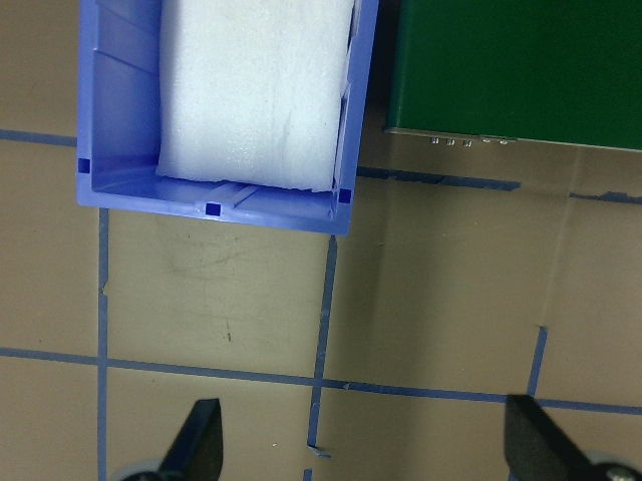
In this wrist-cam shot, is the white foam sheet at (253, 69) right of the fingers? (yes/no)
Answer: no
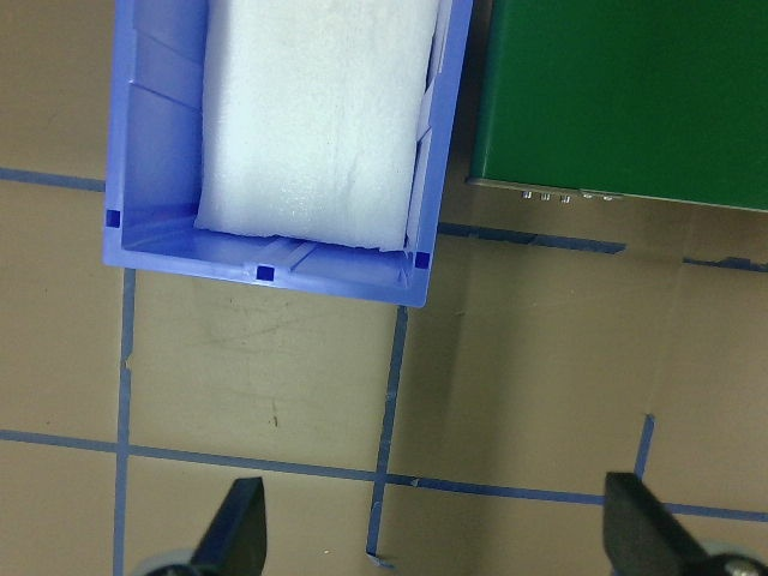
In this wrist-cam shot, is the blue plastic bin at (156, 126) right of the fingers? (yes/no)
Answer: no
